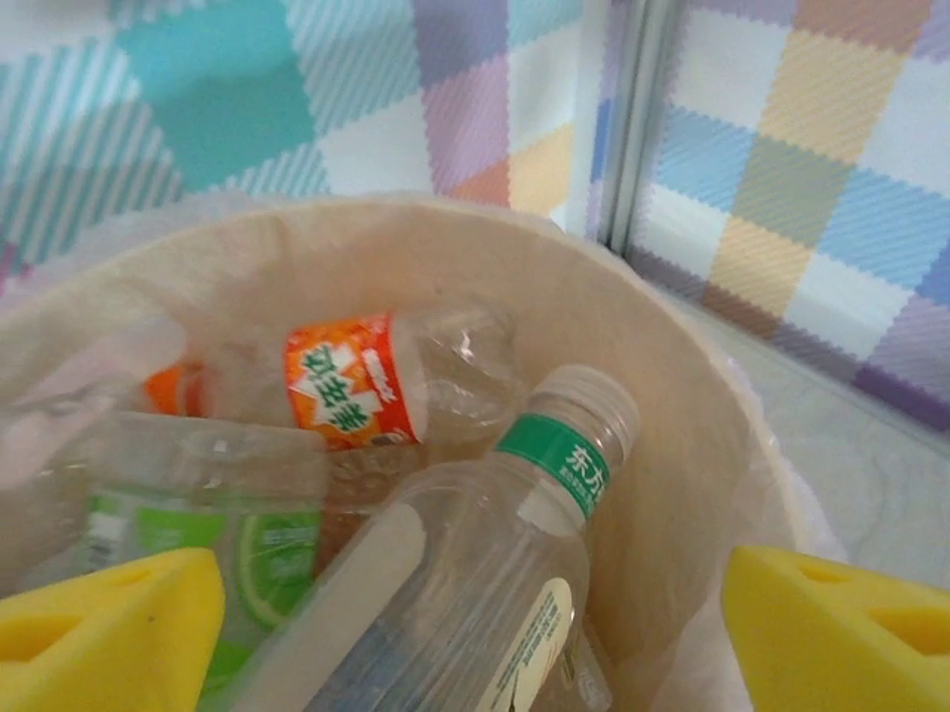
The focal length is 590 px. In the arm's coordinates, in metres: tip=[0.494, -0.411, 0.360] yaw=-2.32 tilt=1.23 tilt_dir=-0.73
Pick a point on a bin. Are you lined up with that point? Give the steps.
Bin: pixel (704, 488)
Going straight down, the gripper lands at: (483, 693)
Offset right in the image ≈ 0.070 m
Offset up in the image ≈ 0.057 m
Image right, in the arm's axes = (cos(yaw), sin(yaw)) = (cos(-2.32), sin(-2.32)) = (-0.681, -0.732)
Image up, in the arm's axes = (-sin(yaw), cos(yaw)) = (0.732, -0.681)
Move = offset right × image right + offset up × image up = 0.070 × (-0.681, -0.732) + 0.057 × (0.732, -0.681) = (-0.006, -0.090) m
New position = tip + move = (0.494, -0.411) + (-0.006, -0.090) = (0.488, -0.501) m
Length of the move = √((-0.006)² + (-0.090)²) = 0.090 m
Lined up (within 0.02 m)? 0.090 ≥ 0.02, so no
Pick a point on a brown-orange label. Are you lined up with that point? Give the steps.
Brown-orange label: pixel (345, 392)
Going straight down, the gripper lands at: (483, 693)
Offset right in the image ≈ -0.047 m
Offset up in the image ≈ 0.099 m
Image right, in the arm's axes = (cos(yaw), sin(yaw)) = (cos(-2.32), sin(-2.32)) = (-0.681, -0.732)
Image up, in the arm's axes = (-sin(yaw), cos(yaw)) = (0.732, -0.681)
Move = offset right × image right + offset up × image up = -0.047 × (-0.681, -0.732) + 0.099 × (0.732, -0.681) = (0.104, -0.033) m
New position = tip + move = (0.494, -0.411) + (0.104, -0.033) = (0.598, -0.444) m
Length of the move = √(0.104² + (-0.033)²) = 0.109 m
Lined up (within 0.02 m)? 0.109 ≥ 0.02, so no
